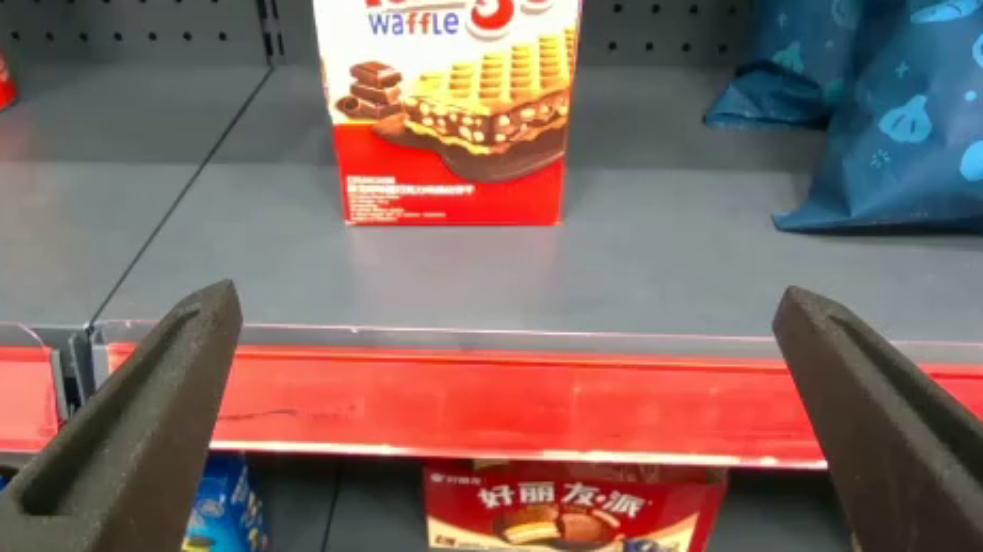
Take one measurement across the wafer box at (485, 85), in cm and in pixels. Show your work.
Real span ≈ 9.6 cm
Edge pixels: (325, 85), (572, 85)
Span in the image = 572 − 325 = 247 px
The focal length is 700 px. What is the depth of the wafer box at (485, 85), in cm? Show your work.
Distance from the camera = focal length × real span ÷ span in the image = 700 × 9.6 ÷ 247 = 27.2 cm
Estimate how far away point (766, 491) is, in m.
0.698
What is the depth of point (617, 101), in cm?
42.5
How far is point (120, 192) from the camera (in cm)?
34.0
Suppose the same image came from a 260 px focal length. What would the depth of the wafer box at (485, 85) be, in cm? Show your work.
Distance from the camera = focal length × real span ÷ span in the image = 260 × 9.6 ÷ 247 = 10.1 cm
